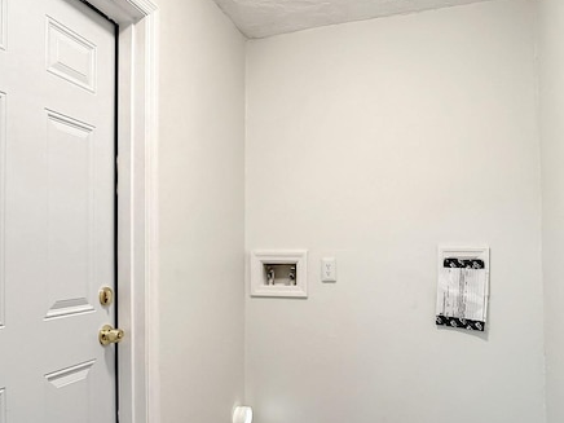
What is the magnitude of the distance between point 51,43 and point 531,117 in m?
2.16

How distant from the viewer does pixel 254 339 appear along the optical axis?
2.78m

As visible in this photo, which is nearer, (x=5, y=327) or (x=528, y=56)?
(x=5, y=327)

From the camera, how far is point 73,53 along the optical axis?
1588mm

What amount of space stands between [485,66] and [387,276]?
1.13m

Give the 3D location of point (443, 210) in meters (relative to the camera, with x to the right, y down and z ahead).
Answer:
(0.80, 0.00, 2.62)

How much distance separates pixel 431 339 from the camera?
2.58 m

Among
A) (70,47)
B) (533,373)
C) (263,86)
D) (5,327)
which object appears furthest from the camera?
(263,86)

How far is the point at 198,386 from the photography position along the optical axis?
2169 mm

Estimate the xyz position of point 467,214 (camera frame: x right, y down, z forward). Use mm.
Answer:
(908, 20, 2593)

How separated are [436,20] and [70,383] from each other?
7.93 ft

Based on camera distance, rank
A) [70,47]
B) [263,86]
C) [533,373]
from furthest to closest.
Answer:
1. [263,86]
2. [533,373]
3. [70,47]

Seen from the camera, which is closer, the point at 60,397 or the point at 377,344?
the point at 60,397

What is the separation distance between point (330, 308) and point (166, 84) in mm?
1438

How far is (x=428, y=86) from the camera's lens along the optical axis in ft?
8.86

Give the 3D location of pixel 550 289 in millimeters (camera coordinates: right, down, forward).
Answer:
(1172, 348, 2319)

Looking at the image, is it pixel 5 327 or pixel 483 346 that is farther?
pixel 483 346

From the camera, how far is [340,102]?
2.80m

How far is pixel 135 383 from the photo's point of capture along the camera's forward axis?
1716 millimetres

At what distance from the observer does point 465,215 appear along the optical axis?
2595 millimetres

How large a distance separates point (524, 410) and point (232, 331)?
1.45 meters

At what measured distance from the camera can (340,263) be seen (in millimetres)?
2716

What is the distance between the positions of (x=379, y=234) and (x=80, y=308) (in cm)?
162
